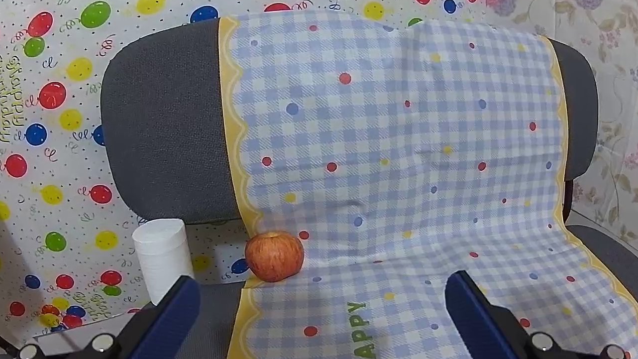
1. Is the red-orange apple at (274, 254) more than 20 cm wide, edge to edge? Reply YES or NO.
NO
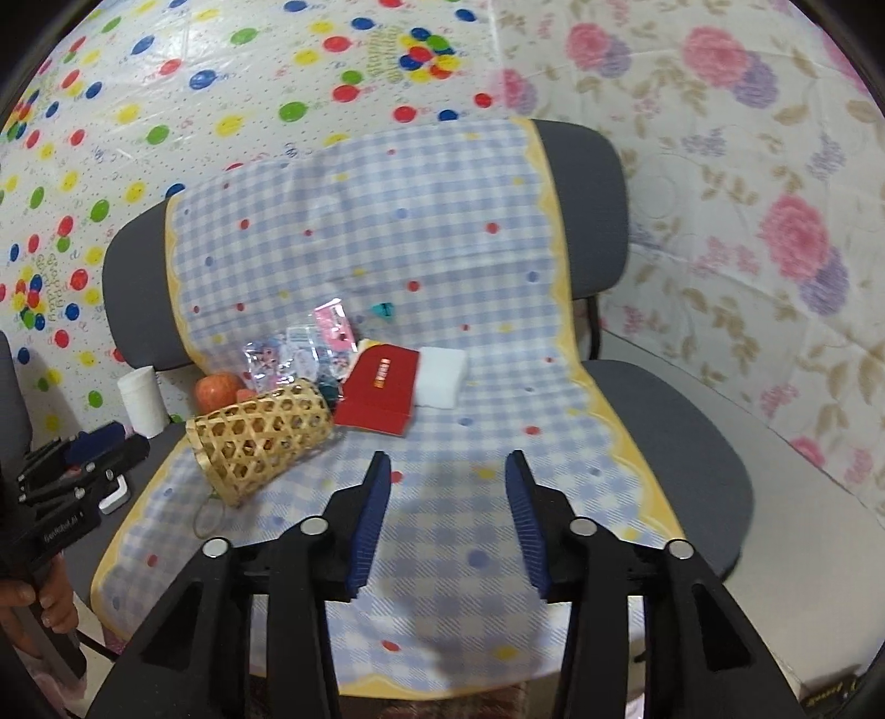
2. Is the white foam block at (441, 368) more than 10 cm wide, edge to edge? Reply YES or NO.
NO
